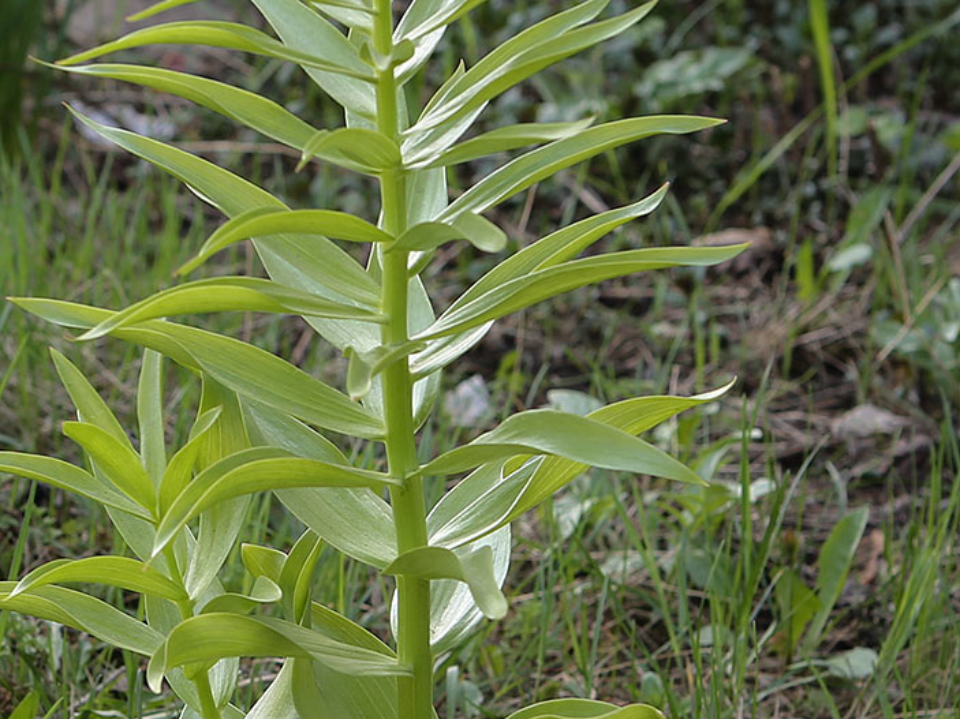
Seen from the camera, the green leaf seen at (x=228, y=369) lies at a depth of 88.1 centimetres.
